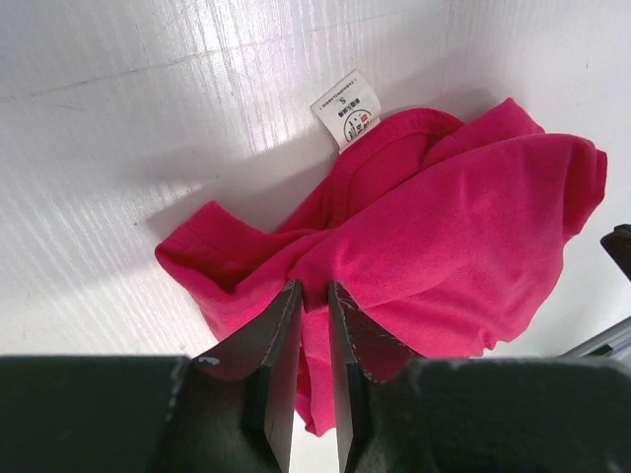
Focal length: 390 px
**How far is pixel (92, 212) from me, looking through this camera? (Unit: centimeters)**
roughly 15.1 cm

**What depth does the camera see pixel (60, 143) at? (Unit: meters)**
roughly 0.133 m

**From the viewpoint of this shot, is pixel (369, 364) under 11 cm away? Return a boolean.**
true

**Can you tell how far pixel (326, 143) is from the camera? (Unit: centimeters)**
roughly 17.7 cm

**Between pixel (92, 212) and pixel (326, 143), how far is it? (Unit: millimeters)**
roughly 102 mm

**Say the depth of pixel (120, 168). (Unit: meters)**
roughly 0.146 m

